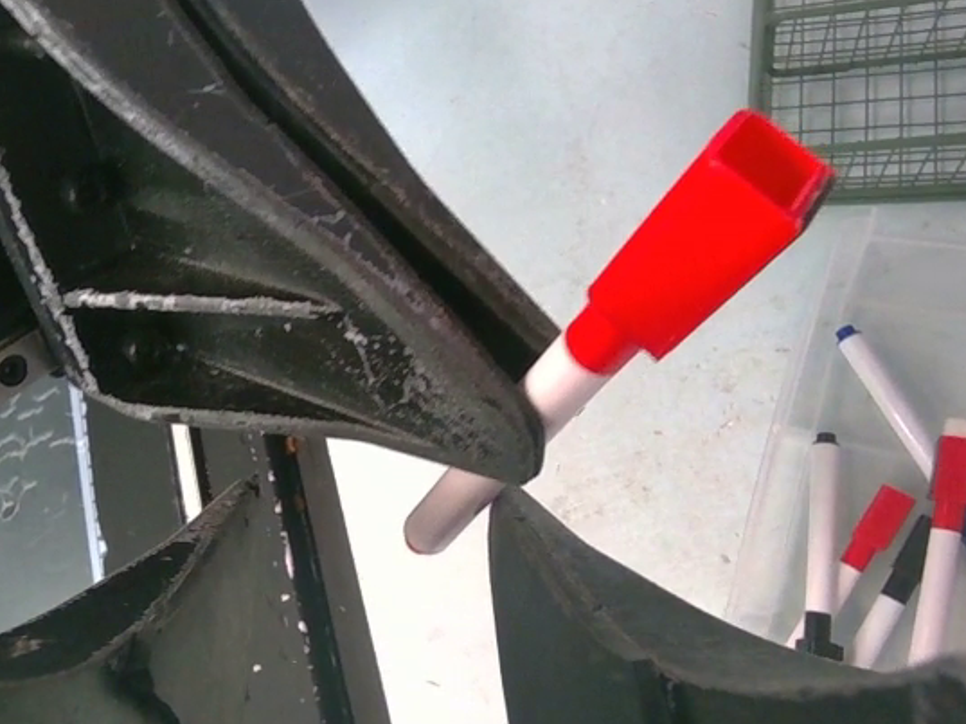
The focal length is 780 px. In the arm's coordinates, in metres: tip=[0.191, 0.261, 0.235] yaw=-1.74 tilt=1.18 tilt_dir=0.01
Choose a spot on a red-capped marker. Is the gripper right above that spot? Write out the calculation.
Red-capped marker: pixel (751, 186)
Going straight down, the gripper lands at: (574, 559)
Offset right in the picture ≈ 0.066 m
Offset up in the picture ≈ 0.018 m
Picture right, in the arm's axes = (cos(yaw), sin(yaw)) = (cos(-1.74), sin(-1.74)) = (-0.168, -0.986)
Picture up, in the arm's axes = (-sin(yaw), cos(yaw)) = (0.986, -0.168)
Move = offset right * picture right + offset up * picture up = 0.066 * (-0.168, -0.986) + 0.018 * (0.986, -0.168) = (0.007, -0.068) m
Target = tip + move = (0.191, 0.261) + (0.007, -0.068) = (0.198, 0.193) m
Length of the move = sqrt(0.007^2 + (-0.068)^2) = 0.068 m
Lined up (within 0.02 m)? 0.068 >= 0.02, so no
